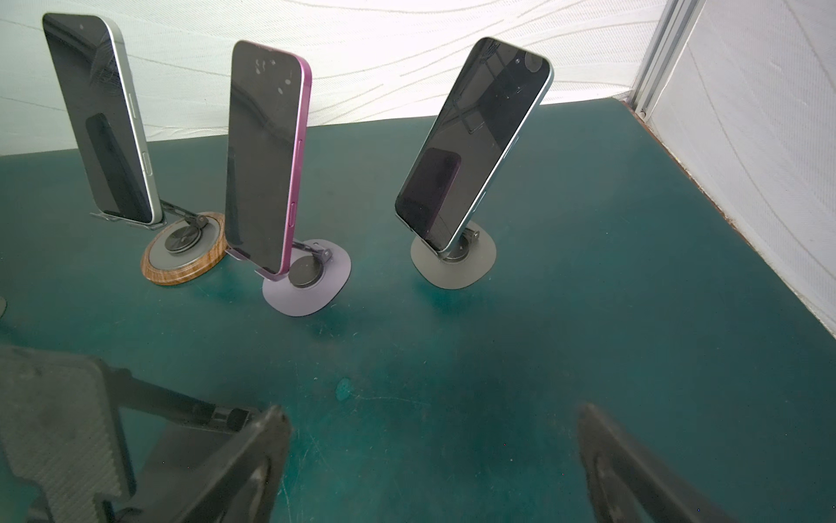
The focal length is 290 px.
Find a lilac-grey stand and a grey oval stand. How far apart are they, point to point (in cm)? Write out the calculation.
Lilac-grey stand: pixel (306, 289), depth ≈ 28.5 cm
Grey oval stand: pixel (451, 275), depth ≈ 28.3 cm
Offset in the image plane ≈ 14.2 cm
Depth offset = 28.5 − 28.3 = 0.2 cm
Total distance = √(offset in the image plane² + depth offset²) = √(14.2² + 0.2²) = 14.2 cm
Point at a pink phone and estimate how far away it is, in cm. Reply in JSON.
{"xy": [271, 75], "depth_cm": 19.0}
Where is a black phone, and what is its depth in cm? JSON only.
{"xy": [503, 80], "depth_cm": 20.7}
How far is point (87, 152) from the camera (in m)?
0.25
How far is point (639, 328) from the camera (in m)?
0.24
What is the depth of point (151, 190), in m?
0.25
